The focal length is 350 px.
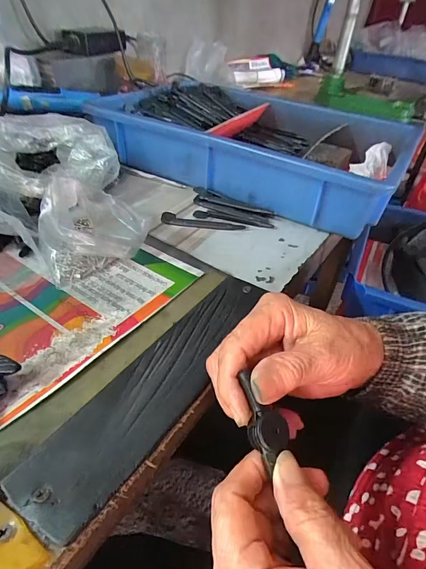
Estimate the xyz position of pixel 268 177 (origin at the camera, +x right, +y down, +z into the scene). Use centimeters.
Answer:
(6.7, -12.9, 42.7)

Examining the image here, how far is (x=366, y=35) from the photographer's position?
1620 mm

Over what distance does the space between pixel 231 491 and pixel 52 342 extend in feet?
0.565

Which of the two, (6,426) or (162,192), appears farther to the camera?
(162,192)

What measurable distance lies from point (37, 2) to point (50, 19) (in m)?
0.034

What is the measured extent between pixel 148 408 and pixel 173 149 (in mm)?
372

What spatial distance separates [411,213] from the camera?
62.6 cm

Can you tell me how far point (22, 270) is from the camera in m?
0.327

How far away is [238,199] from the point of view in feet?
1.530

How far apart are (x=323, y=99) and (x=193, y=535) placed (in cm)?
113.6

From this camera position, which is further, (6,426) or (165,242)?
(165,242)

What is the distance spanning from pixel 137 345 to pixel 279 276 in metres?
0.160

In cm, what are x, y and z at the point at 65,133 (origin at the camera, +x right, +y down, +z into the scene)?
(-18.8, -19.2, 44.9)

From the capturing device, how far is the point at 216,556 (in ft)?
0.459

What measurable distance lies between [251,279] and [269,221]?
119mm

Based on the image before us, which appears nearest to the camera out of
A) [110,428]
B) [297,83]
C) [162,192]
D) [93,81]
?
[110,428]

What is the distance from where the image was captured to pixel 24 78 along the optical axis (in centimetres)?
65.0

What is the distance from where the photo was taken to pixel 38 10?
753 mm

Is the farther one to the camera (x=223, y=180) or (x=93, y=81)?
(x=93, y=81)

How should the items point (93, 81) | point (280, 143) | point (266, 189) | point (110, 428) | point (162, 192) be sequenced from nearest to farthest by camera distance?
point (110, 428) < point (266, 189) < point (162, 192) < point (280, 143) < point (93, 81)

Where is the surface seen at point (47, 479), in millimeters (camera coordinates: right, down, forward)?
(-85, 101, 176)

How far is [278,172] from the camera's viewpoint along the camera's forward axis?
41.2 cm

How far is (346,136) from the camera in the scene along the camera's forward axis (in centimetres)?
58.4
